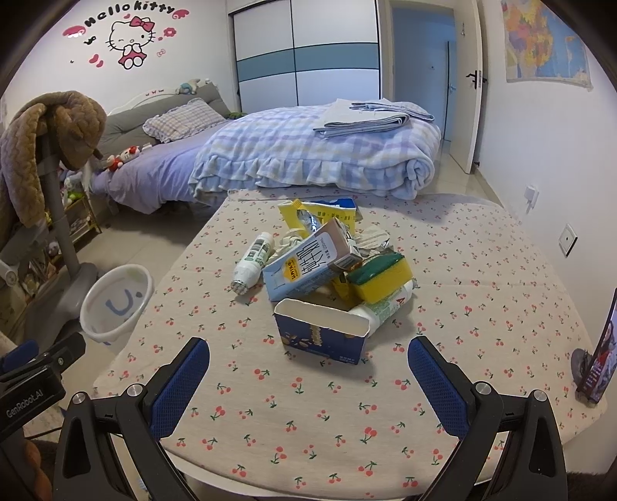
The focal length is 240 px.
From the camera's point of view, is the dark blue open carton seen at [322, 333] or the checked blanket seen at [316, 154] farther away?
checked blanket
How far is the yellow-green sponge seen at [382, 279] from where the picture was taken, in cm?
24
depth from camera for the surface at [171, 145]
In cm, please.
112
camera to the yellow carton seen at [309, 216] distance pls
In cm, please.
30
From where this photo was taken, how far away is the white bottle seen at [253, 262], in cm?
32
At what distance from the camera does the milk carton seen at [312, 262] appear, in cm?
26
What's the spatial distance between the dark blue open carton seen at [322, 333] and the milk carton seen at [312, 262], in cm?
8
